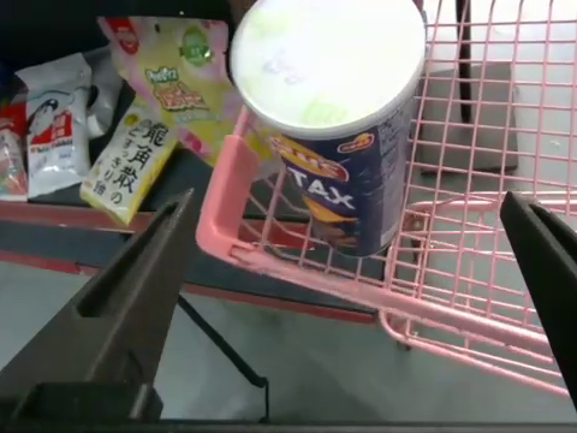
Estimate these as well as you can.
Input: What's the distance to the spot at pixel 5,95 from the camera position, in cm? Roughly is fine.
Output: 78 cm or so.
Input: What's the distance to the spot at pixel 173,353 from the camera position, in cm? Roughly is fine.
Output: 103 cm or so.
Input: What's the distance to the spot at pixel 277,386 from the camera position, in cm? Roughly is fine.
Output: 91 cm or so.
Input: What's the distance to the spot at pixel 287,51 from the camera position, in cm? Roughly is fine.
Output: 14 cm or so.
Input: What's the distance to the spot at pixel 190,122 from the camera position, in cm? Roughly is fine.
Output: 45 cm or so.
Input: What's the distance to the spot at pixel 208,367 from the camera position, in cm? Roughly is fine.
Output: 98 cm or so.
